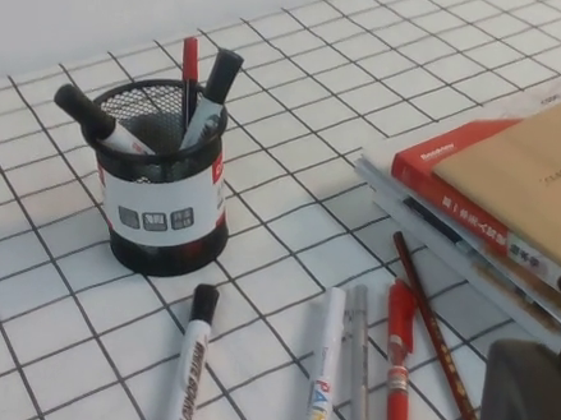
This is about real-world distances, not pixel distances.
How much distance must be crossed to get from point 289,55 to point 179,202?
30.7 cm

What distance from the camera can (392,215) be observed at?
53.7 centimetres

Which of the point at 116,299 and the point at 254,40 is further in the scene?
the point at 254,40

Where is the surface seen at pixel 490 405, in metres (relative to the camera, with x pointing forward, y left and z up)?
(0.115, -0.031, -0.029)

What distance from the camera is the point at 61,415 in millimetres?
426

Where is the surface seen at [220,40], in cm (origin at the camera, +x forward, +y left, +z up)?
(76.2, 5.9, 16.6)

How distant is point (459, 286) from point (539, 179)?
0.083m

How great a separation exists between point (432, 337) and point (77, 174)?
0.981 feet

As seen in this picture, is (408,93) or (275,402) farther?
(408,93)

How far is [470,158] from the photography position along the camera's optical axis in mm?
499

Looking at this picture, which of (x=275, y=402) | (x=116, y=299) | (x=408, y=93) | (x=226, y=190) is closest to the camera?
(x=275, y=402)

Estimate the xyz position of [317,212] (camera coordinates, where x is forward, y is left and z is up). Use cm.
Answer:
(56.1, -2.7, -0.2)

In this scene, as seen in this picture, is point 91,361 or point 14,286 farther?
point 14,286

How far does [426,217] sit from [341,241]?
0.203ft

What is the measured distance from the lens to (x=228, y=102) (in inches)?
26.56

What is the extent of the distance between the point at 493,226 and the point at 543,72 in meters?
0.300

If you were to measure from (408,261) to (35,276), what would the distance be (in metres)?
0.248

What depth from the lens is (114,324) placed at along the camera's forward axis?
47.8 centimetres

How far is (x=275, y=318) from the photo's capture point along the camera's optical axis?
48.3 centimetres

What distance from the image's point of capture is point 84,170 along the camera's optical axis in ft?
1.969

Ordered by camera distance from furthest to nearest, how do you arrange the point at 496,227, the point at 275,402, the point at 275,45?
the point at 275,45
the point at 496,227
the point at 275,402

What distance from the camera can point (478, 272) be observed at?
1.567 feet

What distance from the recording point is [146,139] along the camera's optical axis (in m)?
0.512
